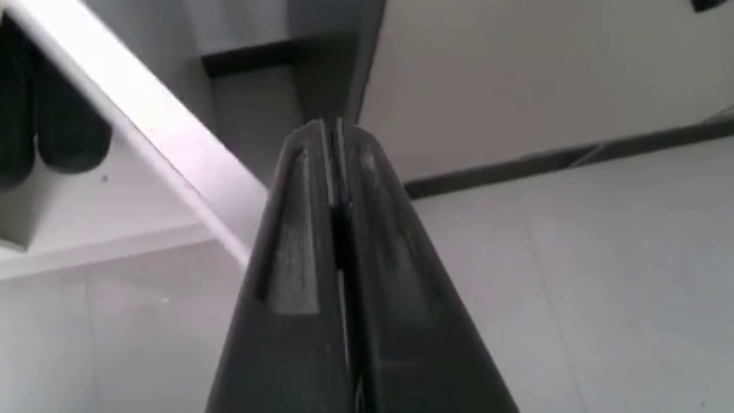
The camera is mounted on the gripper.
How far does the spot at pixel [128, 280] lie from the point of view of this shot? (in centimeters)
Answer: 92.3 centimeters
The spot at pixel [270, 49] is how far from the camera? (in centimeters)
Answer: 95.7 centimeters
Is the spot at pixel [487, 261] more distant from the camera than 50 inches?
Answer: nope
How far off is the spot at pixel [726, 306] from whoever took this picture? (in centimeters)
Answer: 102.8 centimeters
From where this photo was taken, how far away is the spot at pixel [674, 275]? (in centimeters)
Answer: 102.8 centimeters
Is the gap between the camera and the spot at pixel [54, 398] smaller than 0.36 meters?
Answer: nope
